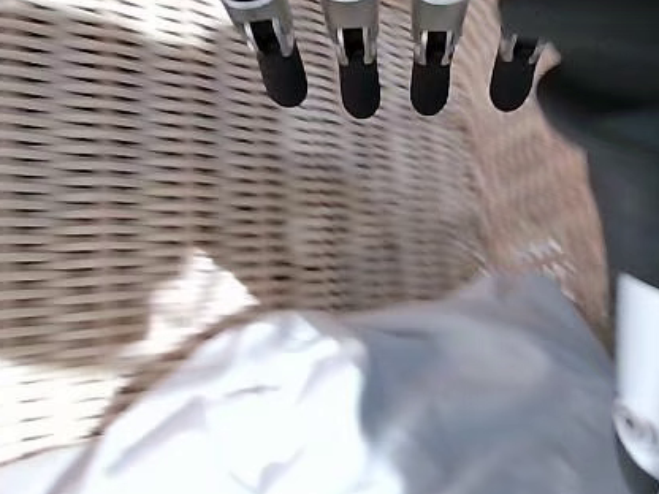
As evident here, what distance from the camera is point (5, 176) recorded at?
7.51 inches

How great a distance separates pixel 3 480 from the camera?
0.563ft

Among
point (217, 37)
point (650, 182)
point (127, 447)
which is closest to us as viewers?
point (650, 182)

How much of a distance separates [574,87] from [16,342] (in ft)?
0.636

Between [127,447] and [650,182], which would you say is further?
[127,447]

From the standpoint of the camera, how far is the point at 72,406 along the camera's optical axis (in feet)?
0.610

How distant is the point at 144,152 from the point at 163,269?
0.050 m

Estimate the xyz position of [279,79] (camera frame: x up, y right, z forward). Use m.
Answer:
(0.050, -0.014, 0.148)

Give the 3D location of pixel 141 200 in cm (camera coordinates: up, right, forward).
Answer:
(1.9, -7.7, 21.2)

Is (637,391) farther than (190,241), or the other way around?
(190,241)

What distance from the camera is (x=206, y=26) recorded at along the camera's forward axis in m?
0.237

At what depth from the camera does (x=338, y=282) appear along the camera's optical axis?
0.245 meters

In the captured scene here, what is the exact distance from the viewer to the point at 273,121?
24.6cm

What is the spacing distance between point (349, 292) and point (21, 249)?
135 mm

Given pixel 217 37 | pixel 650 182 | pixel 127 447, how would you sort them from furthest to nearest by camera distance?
pixel 217 37 > pixel 127 447 > pixel 650 182

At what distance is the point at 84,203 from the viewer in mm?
202

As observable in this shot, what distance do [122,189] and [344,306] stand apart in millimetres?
110

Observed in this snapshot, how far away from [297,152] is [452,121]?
10.5 cm

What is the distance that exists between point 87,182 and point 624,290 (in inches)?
7.67

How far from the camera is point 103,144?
0.209 m

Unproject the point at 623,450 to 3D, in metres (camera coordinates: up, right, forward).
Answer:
(-0.036, 0.052, 0.085)

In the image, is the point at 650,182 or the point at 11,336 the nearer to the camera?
the point at 650,182

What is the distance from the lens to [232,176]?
231 mm
